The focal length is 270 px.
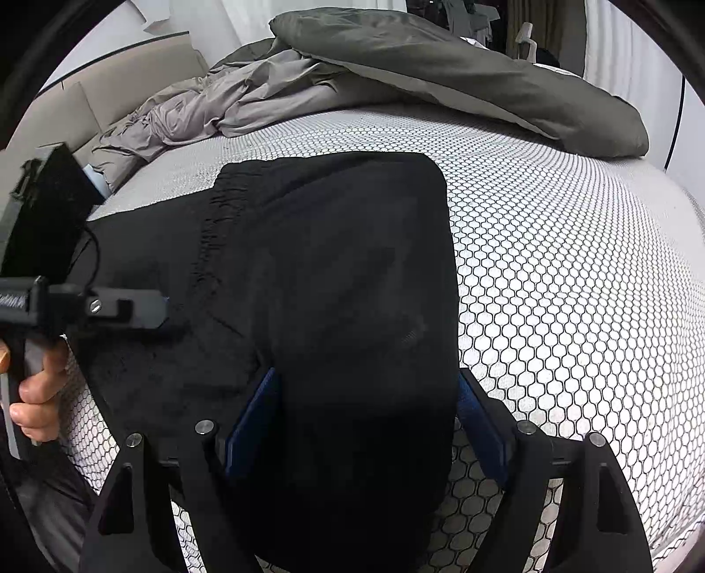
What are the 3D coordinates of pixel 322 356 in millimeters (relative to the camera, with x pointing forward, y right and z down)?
(136, -19, 30)

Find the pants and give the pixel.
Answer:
(331,265)

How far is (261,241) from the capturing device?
19.2 cm

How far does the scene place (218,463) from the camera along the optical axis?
6.1 centimetres

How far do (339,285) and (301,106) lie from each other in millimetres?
523

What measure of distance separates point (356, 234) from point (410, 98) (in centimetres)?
48.4

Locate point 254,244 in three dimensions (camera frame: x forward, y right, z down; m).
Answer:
(0.192, -0.079, -0.041)

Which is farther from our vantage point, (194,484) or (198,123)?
(198,123)

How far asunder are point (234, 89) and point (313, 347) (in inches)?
28.81

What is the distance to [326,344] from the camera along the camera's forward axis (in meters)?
0.139

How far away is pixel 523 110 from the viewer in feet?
0.934

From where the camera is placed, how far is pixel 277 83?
458 millimetres

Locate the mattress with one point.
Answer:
[551,265]

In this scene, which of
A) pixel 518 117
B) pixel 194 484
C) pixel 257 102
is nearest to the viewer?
pixel 194 484

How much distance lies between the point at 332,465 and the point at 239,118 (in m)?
0.690

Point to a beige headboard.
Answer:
(110, 102)

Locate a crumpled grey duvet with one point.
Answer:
(441, 66)

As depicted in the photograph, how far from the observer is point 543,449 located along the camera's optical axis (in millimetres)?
58

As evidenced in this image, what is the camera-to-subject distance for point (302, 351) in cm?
13.9

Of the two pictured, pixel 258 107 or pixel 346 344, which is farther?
pixel 258 107

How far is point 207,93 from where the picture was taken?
48.4cm
